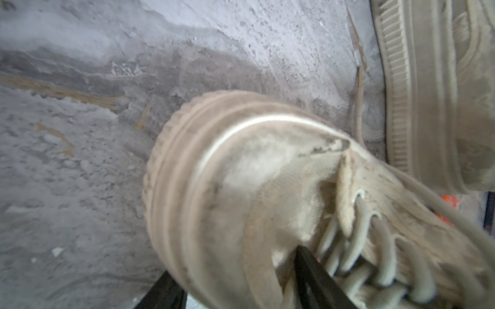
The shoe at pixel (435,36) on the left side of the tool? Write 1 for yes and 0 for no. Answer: 0
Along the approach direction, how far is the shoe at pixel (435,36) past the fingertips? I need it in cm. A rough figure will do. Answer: That'd be 8 cm.
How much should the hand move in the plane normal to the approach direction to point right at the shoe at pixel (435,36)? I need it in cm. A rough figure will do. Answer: You'd move 14 cm to the right and 10 cm up.
